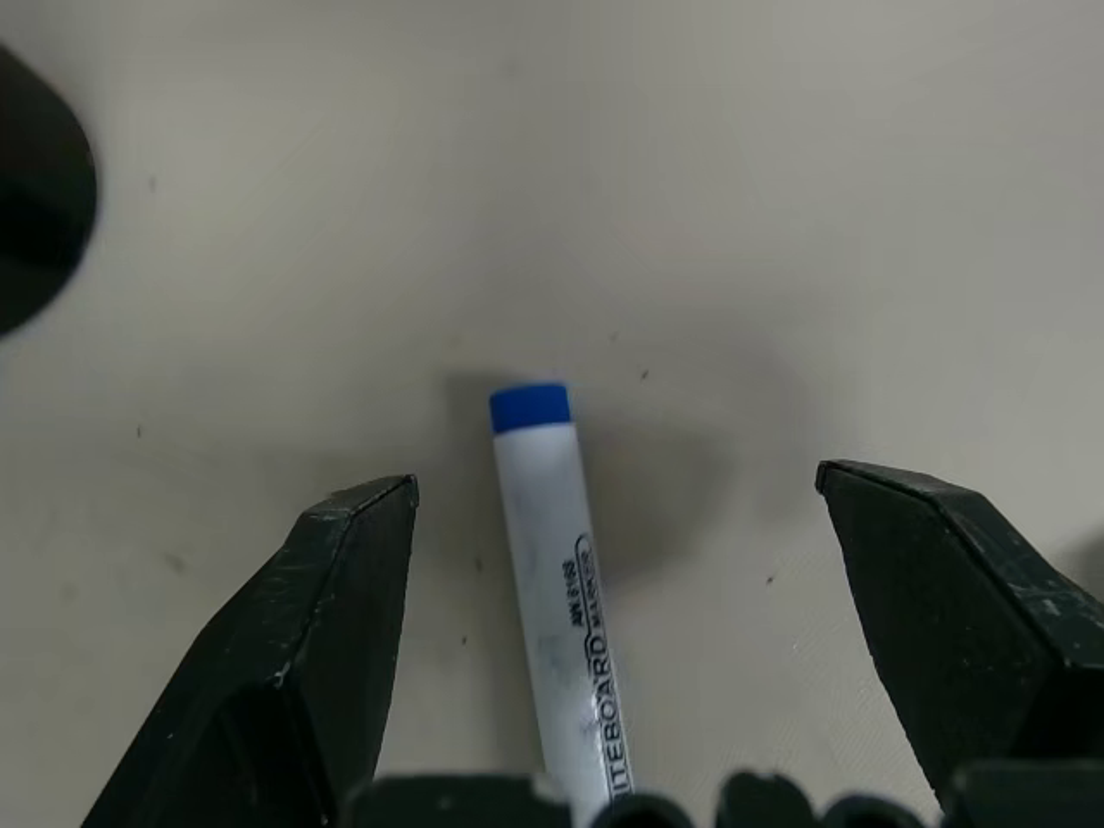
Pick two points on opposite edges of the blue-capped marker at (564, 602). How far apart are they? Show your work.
True span ≈ 1.3 cm
Opposite edges: (519, 610), (599, 597)
Span in the image = sqrt((599 - 519)^2 + (610 - 597)^2) = 81 px
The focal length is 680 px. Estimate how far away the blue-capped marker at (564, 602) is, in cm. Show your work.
Depth = focal length * true span / span in the image = 680 * 1.3 / 81 = 10.9 cm
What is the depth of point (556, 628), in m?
0.10
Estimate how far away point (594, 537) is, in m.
0.12
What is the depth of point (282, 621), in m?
0.06
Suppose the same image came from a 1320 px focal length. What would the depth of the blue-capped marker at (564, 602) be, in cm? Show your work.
Depth = focal length * true span / span in the image = 1320 * 1.3 / 81 = 21.2 cm
